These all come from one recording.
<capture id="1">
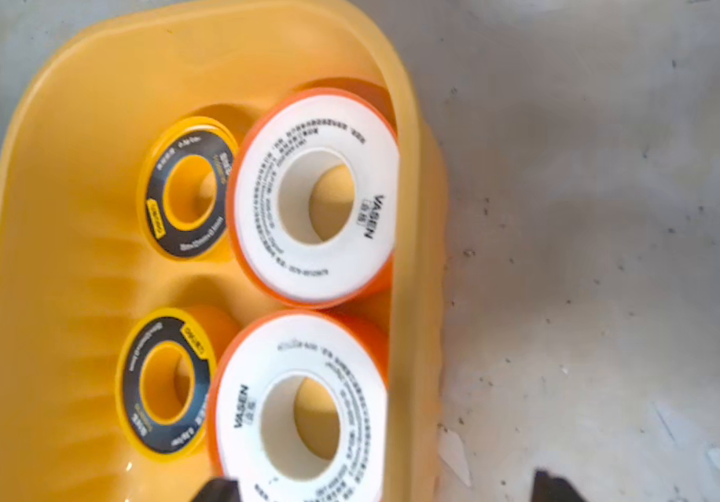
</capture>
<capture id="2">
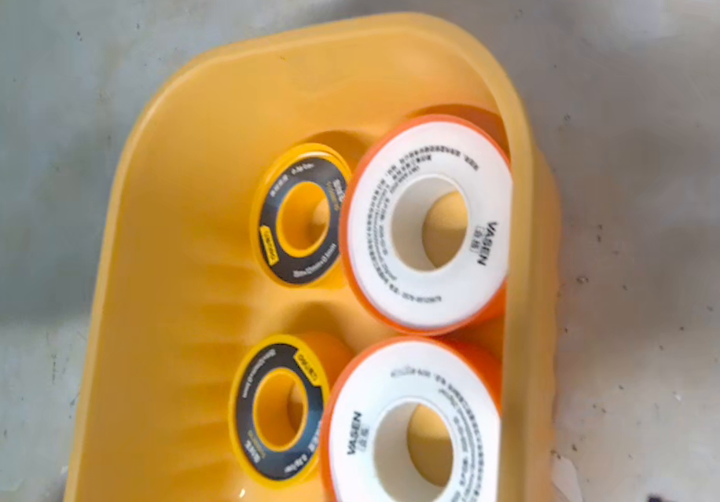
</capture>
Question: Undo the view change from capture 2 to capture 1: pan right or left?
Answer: Left.

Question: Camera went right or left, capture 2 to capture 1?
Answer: Right.

